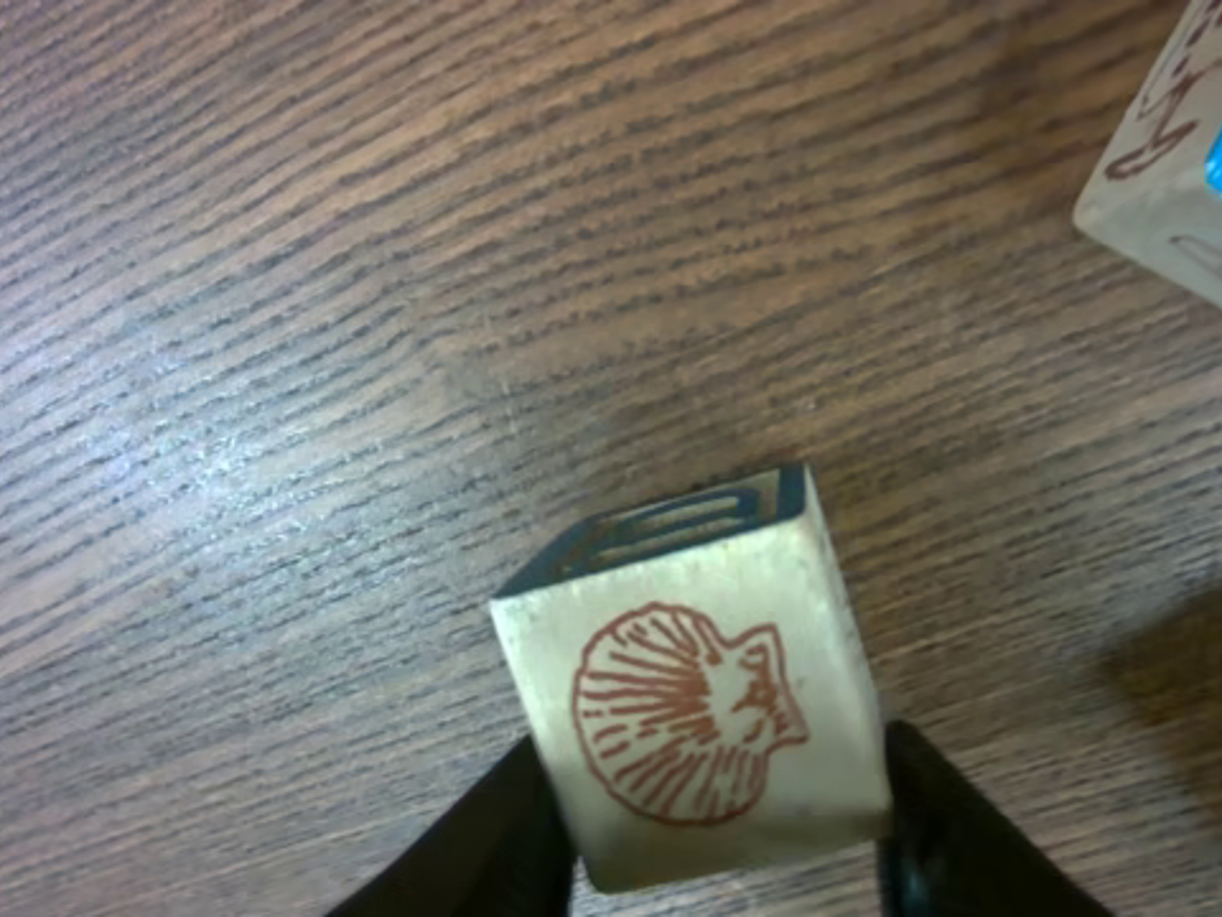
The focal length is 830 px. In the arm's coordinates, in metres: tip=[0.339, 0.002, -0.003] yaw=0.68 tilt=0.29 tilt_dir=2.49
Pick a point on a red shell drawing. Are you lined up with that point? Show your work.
Red shell drawing: at (688, 714)
Going straight down, the gripper lands at: (726, 759)
Offset right in the picture ≈ -0.002 m
Offset up in the picture ≈ 0.015 m
Picture right, in the arm's axes = (cos(yaw), sin(yaw)) = (cos(0.68), sin(0.68)) = (0.778, 0.629)
Picture up, in the arm's axes = (-sin(yaw), cos(yaw)) = (-0.629, 0.778)
Move = offset right × picture right + offset up × picture up = -0.002 × (0.778, 0.629) + 0.015 × (-0.629, 0.778) = (-0.011, 0.010) m
New position = tip + move = (0.339, 0.002) + (-0.011, 0.010) = (0.328, 0.012) m
Length of the move = √((-0.011)² + 0.010²) = 0.015 m
Lined up (within 0.02 m)? 0.015 < 0.02, so yes
